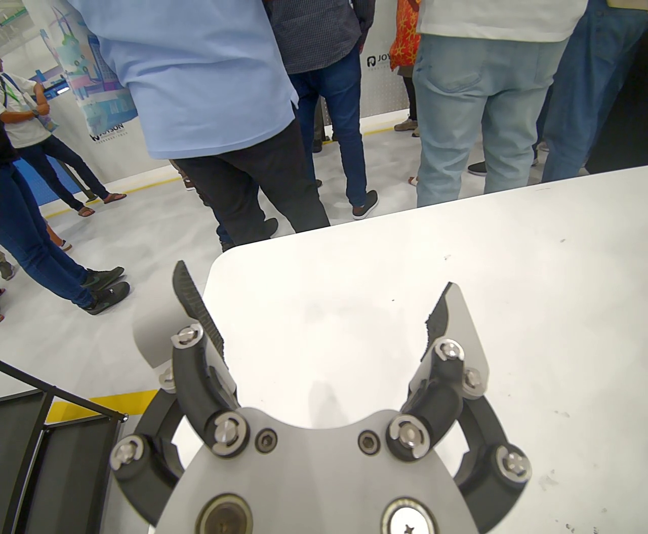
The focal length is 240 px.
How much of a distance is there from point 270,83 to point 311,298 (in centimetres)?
53.2

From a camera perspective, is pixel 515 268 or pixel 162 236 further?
pixel 162 236

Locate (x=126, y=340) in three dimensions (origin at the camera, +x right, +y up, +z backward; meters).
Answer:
(-0.992, -0.352, -1.227)

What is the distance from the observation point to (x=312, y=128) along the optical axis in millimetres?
1276

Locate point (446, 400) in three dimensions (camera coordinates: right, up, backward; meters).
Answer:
(0.037, -0.036, -0.067)

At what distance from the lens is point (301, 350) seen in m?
0.299

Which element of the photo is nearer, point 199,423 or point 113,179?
point 199,423

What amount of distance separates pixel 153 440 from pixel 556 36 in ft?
3.169

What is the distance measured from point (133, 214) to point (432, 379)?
111.70 inches

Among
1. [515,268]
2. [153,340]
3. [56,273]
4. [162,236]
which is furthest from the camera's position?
[162,236]

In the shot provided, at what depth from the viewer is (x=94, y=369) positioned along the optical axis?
113.9cm

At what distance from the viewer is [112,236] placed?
202.3cm

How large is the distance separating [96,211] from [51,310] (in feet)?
4.775

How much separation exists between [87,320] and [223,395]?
6.190ft

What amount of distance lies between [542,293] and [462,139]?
602 millimetres

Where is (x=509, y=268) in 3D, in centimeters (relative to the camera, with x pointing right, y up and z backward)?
(27.0, 0.7, -32.6)

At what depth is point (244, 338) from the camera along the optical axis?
325 millimetres

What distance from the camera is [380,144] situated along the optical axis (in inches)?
89.72

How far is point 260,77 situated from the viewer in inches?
20.98

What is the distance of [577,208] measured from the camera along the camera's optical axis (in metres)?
0.378

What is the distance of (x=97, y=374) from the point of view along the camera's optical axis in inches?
44.00

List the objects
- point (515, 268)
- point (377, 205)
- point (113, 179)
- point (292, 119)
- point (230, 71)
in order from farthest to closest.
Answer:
point (113, 179) → point (377, 205) → point (292, 119) → point (230, 71) → point (515, 268)

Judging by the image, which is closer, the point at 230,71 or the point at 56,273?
the point at 230,71
